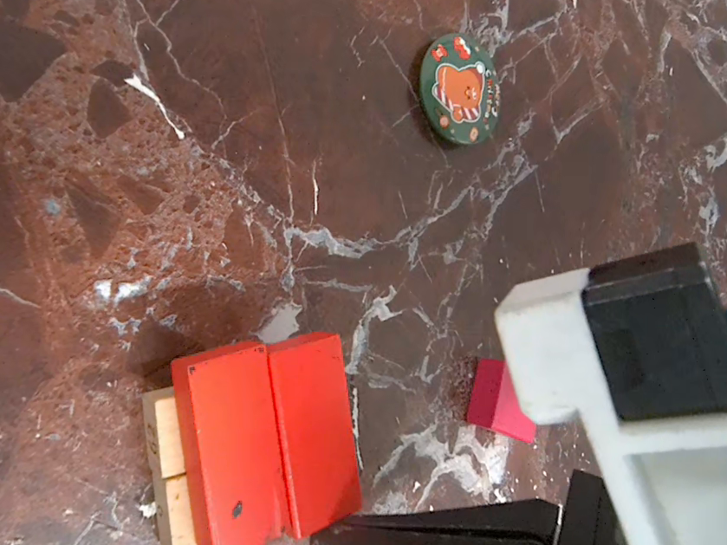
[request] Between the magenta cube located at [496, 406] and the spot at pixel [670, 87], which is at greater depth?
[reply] The spot at pixel [670, 87]
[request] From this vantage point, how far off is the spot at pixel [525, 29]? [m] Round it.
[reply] 0.33 metres
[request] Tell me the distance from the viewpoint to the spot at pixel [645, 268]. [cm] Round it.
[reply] 14 centimetres
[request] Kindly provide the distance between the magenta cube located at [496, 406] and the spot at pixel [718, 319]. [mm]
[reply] 157 millimetres
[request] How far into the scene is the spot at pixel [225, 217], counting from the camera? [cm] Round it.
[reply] 21 centimetres
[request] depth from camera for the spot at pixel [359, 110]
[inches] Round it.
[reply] 10 inches
